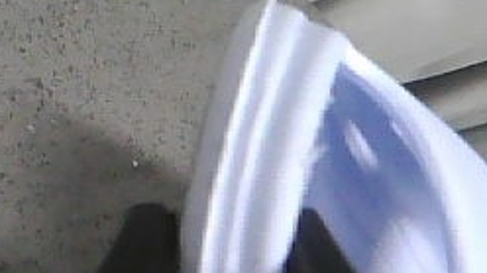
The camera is 25.1cm above the table.
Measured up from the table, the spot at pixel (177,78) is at 0.0cm.
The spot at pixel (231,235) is 20.7cm above the table.
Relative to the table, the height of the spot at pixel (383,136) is 20.5cm.
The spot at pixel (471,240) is 21.5cm above the table.
